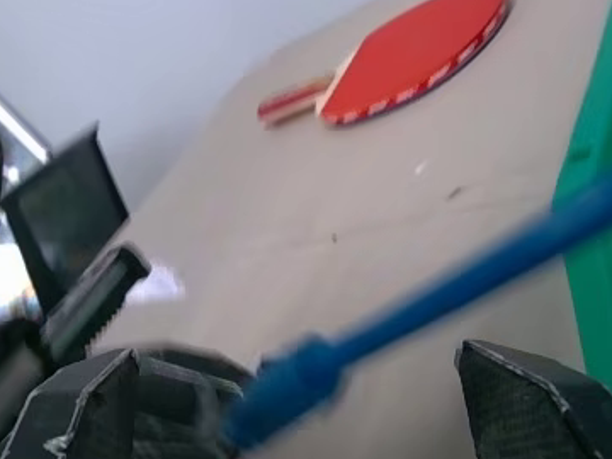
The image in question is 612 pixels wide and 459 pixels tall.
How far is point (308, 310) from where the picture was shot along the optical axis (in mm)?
365

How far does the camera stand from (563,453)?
72mm

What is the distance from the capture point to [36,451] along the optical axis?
0.06 m

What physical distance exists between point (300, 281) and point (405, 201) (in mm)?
75

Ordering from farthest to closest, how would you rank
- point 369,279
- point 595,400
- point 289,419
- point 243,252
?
point 243,252, point 369,279, point 289,419, point 595,400

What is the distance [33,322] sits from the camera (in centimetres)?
17.7

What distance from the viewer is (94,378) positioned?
8.0 cm

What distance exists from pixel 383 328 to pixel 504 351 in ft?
0.06

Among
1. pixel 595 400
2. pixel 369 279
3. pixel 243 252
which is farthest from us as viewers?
pixel 243 252

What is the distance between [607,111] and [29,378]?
0.18 metres

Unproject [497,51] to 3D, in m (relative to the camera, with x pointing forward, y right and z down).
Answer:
(0.463, 0.123, -0.114)

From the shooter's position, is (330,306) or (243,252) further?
(243,252)

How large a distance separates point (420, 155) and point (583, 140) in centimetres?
21.5

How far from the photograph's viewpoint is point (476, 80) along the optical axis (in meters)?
0.45

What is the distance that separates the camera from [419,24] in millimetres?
560

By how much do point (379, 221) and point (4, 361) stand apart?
0.831ft

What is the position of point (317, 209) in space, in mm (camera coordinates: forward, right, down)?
(455, 7, -12)

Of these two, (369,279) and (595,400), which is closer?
(595,400)

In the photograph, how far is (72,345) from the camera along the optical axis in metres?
0.17

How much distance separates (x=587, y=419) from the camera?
7.3cm

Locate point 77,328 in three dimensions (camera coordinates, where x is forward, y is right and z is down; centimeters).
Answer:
(17.6, -6.2, 2.7)
